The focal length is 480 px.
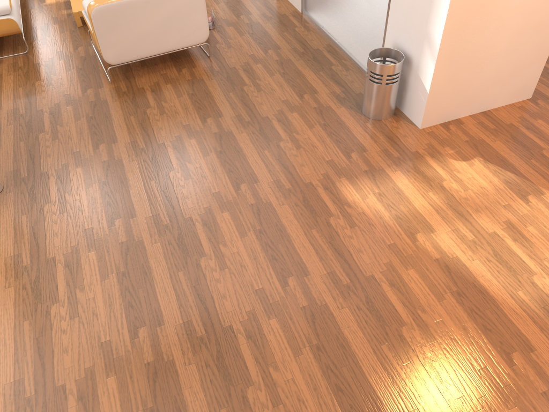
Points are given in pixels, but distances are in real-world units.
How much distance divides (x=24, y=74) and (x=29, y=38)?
2.34 ft

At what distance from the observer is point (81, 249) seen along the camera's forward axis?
274 centimetres

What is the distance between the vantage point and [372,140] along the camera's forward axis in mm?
3369

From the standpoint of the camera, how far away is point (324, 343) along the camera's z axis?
2285mm

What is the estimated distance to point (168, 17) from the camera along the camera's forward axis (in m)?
3.82

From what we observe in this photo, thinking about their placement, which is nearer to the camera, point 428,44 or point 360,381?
point 360,381

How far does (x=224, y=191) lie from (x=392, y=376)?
1.50 m

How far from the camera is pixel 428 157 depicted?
3221mm

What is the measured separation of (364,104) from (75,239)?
219 centimetres

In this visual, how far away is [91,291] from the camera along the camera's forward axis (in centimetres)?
254

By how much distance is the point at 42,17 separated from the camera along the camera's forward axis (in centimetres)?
495

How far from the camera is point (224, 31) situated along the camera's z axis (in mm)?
4620

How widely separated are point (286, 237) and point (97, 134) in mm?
1725

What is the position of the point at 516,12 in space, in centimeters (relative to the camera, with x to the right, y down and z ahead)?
(155, -124, 303)

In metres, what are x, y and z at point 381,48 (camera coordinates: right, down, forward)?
(0.76, -1.12, 3.38)

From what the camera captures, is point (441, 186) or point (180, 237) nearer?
point (180, 237)

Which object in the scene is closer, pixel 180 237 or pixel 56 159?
pixel 180 237

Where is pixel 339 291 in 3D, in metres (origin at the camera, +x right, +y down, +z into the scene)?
(0.34, 0.45, 2.49)

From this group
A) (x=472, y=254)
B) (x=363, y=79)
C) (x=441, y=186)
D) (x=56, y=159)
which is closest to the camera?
(x=472, y=254)

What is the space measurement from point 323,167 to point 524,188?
4.16ft

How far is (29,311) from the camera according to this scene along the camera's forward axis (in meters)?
2.46

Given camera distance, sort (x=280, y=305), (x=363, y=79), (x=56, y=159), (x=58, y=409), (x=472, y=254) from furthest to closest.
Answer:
(x=363, y=79)
(x=56, y=159)
(x=472, y=254)
(x=280, y=305)
(x=58, y=409)

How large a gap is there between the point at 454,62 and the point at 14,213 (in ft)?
9.77
